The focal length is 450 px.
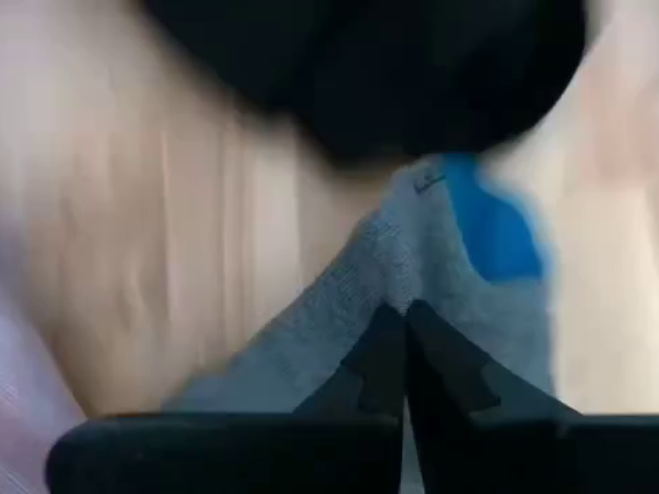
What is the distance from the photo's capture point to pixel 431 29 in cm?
16.1

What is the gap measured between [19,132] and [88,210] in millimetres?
37

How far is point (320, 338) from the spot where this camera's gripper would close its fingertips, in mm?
36

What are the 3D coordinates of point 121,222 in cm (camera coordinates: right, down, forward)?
(-7.0, -0.8, 15.6)

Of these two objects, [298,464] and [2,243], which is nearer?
[298,464]

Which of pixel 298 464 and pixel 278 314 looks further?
pixel 278 314

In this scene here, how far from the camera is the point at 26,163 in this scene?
15.8 cm

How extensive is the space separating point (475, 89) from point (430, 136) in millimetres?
25

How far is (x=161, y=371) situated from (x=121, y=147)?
78mm

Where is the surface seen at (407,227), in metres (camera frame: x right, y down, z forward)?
(0.023, -0.006, 0.127)

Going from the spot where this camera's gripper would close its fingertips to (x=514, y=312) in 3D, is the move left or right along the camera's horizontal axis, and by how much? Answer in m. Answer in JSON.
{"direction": "right", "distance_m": 0.042}

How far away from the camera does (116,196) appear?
0.516ft

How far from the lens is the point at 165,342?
151mm

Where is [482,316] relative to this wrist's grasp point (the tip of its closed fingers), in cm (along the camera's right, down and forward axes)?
(3.0, 0.2, 2.8)

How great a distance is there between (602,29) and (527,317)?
12.3 cm

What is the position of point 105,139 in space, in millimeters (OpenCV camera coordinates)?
(-78, -37, 160)

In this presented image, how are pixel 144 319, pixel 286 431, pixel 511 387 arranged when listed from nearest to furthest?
pixel 286 431
pixel 511 387
pixel 144 319

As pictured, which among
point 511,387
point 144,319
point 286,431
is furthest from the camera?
point 144,319

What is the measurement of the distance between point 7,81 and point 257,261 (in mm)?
108

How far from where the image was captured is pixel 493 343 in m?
0.137

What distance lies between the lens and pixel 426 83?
158 mm

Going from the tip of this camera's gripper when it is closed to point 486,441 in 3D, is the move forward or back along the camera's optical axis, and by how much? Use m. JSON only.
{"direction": "back", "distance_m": 0.059}

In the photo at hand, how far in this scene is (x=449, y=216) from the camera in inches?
5.22

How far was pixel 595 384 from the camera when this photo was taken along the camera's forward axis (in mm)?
151

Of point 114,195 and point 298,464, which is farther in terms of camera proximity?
point 114,195

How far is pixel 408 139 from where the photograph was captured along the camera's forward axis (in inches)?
6.13
